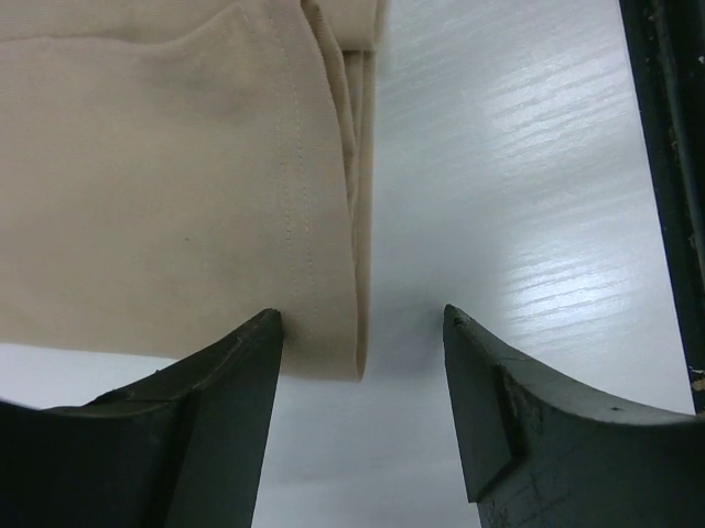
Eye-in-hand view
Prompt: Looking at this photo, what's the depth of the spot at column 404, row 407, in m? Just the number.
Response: 0.162

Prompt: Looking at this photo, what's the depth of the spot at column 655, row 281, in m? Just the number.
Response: 0.134

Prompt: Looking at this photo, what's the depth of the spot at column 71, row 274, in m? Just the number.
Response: 0.171

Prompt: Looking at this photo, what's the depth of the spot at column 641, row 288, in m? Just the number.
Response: 0.135

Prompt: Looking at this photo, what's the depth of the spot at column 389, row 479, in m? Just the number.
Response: 0.172

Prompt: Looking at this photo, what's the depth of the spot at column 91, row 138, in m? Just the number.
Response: 0.151

